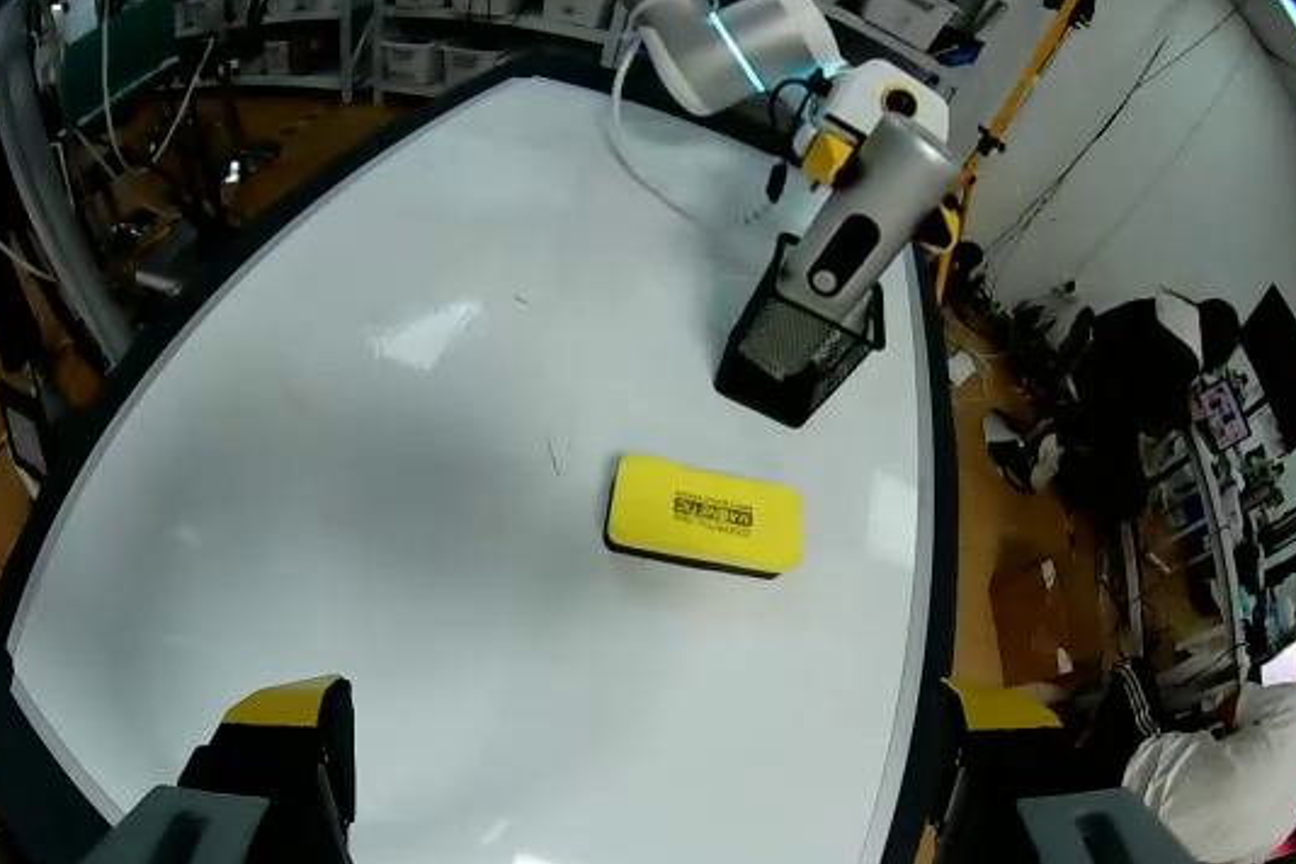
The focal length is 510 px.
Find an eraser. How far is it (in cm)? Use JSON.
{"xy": [702, 515], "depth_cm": 27.5}
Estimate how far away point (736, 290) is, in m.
0.408
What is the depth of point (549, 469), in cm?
29.0
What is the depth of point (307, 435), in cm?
26.0
